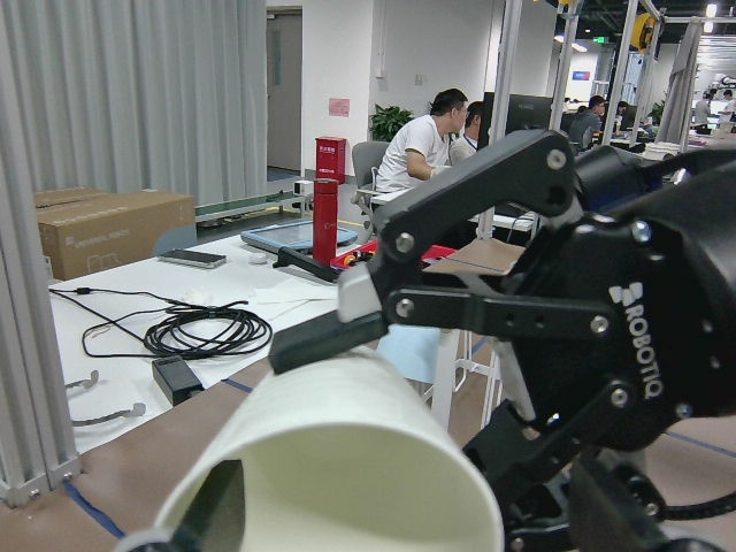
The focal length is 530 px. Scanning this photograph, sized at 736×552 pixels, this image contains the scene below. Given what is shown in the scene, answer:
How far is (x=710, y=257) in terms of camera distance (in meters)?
0.148

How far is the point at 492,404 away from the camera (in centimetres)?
67.9

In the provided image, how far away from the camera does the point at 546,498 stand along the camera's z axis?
194 mm

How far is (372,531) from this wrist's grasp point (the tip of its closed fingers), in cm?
2.4

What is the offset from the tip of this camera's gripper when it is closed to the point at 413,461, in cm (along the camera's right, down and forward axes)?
(0.0, -0.3, -0.3)

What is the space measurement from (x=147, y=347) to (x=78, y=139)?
296.4cm

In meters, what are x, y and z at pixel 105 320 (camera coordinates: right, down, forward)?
(-0.516, 0.087, 1.025)

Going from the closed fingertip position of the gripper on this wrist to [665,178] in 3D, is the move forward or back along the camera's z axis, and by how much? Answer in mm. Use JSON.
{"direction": "forward", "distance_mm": 62}

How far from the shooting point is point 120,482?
51.9cm

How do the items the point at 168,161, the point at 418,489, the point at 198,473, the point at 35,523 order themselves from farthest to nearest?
the point at 168,161 → the point at 35,523 → the point at 418,489 → the point at 198,473

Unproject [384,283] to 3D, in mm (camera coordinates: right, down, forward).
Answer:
(4, 2, 158)

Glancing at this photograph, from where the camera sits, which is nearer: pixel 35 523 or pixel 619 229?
pixel 619 229

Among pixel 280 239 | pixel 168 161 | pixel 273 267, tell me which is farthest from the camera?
pixel 168 161

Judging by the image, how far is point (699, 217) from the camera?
6.15 inches

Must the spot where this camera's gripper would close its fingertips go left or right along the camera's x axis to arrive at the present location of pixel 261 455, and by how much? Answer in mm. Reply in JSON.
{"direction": "left", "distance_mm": 46}

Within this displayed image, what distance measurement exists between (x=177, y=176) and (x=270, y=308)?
3244 mm

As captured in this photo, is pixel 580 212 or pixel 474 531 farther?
pixel 580 212

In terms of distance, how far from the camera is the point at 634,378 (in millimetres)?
170

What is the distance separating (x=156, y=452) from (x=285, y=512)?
0.465 meters

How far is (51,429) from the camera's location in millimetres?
487

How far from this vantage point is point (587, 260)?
16.2cm

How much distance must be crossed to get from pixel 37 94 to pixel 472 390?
3341mm

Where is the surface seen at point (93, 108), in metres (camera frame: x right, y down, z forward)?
(-1.767, -1.056, 3.359)

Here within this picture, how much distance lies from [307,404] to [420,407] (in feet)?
0.112

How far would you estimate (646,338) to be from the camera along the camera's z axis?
16.7 cm

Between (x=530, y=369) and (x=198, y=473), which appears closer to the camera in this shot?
(x=198, y=473)

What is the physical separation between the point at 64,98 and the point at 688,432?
361.2cm
